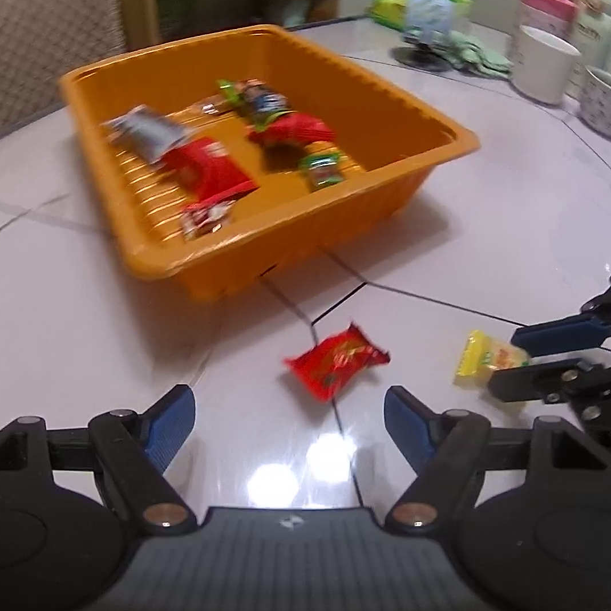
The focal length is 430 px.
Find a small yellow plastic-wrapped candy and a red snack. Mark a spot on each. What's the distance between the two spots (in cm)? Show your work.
Small yellow plastic-wrapped candy: at (484, 354), depth ≈ 20.7 cm
Red snack: at (325, 369), depth ≈ 18.9 cm
Difference across the image ≈ 8.6 cm
Depth difference = 20.7 - 18.9 = 1.8 cm
Distance = sqrt(difference across the image^2 + depth difference^2) = sqrt(8.6^2 + 1.8^2) = 8.8 cm
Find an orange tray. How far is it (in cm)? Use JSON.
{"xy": [392, 140], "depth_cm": 28.7}
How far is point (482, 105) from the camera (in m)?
0.420
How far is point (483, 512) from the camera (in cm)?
5.7
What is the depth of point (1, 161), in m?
0.333
